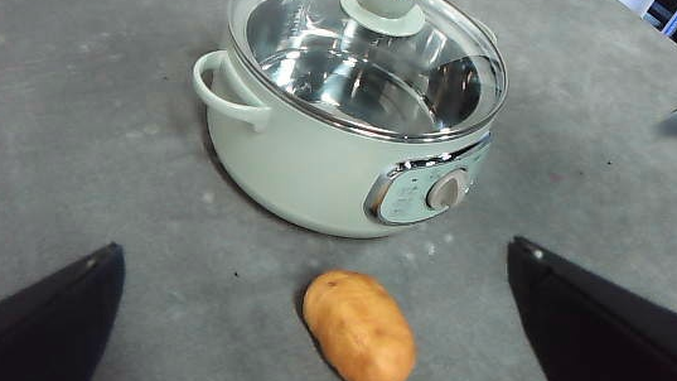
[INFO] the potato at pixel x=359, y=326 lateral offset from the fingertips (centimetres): right 2.8
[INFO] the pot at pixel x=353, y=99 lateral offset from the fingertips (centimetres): right 3.6
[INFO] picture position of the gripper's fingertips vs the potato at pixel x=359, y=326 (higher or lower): higher
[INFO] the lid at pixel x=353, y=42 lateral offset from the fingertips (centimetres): right 2.9
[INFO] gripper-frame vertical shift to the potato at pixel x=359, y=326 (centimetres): down 17.3
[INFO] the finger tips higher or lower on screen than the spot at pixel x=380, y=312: higher
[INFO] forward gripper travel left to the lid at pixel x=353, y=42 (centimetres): 33.3
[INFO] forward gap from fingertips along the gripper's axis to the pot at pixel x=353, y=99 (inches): 16.7
